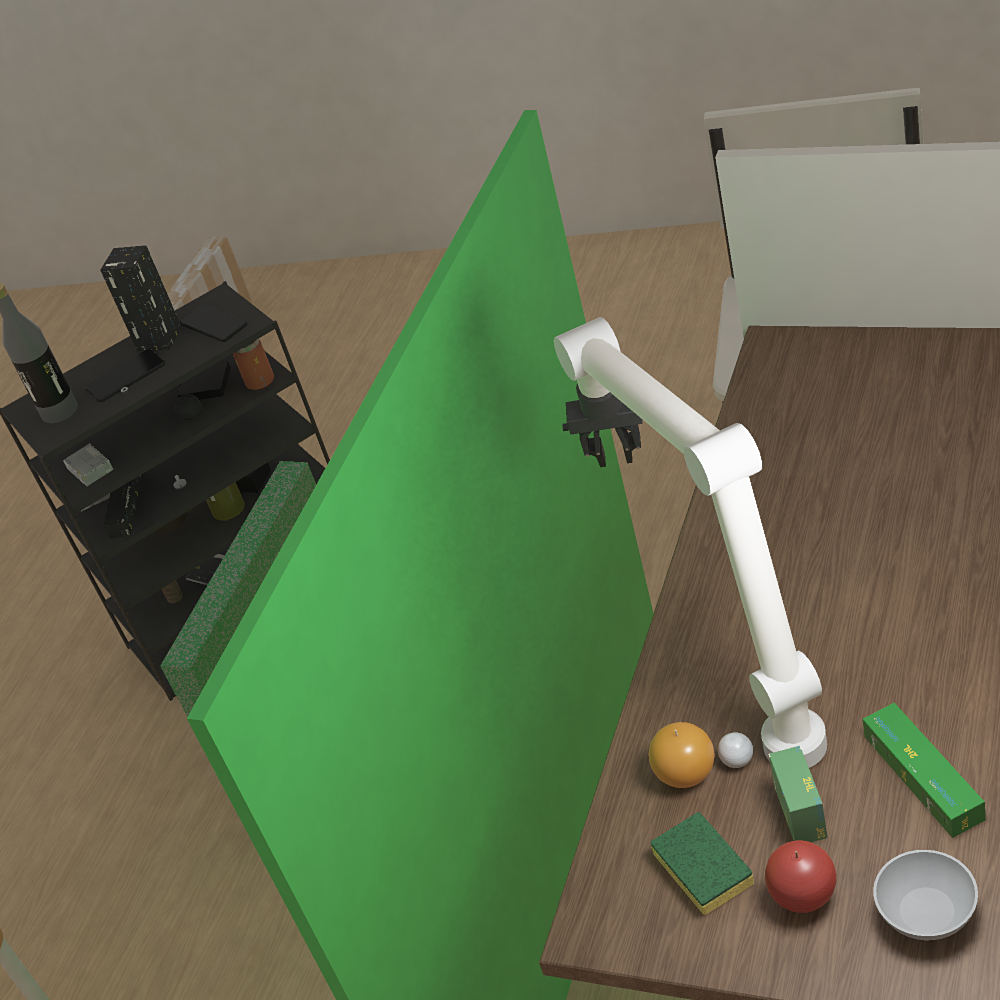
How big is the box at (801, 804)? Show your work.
True span: about 10.9 cm
Edge pixels: (782, 750), (814, 840)
Span in pixels = sqrt((814 - 782)^2 + (840 - 750)^2) = 96 px
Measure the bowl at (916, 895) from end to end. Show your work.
True span: about 10.9 cm
Edge pixels: (874, 895), (977, 895)
Span in pixels = 977 - 874 = 103 px
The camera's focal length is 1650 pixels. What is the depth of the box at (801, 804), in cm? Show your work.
Depth = focal length * true span / span in pixels = 1650 * 10.9 / 96 = 187.3 cm
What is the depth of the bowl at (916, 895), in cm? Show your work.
Depth = focal length * true span / span in pixels = 1650 * 10.9 / 103 = 174.6 cm
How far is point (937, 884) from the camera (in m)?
1.831
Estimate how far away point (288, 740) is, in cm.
189.6
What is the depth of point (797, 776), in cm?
190.7
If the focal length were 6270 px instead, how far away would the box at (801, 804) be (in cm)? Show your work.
Depth = focal length * true span / span in pixels = 6270 * 10.9 / 96 = 711.9 cm
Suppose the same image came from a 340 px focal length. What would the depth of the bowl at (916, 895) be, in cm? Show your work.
Depth = focal length * true span / span in pixels = 340 * 10.9 / 103 = 36.0 cm
